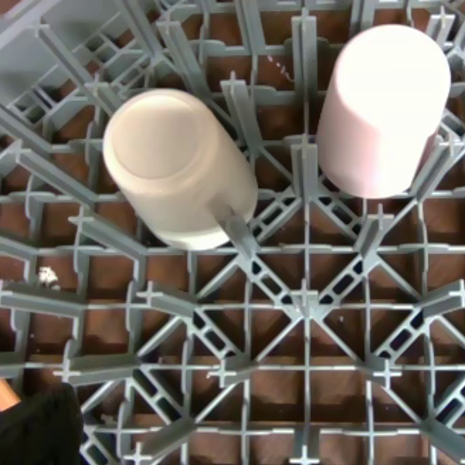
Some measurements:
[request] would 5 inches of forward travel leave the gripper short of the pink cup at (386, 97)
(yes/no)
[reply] yes
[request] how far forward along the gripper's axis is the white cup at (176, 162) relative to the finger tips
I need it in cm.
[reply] 14.4 centimeters or so.
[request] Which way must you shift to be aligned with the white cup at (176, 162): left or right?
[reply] That's left.
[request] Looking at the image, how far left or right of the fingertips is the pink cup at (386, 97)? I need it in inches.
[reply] Roughly 1.6 inches to the right for the pink cup at (386, 97).
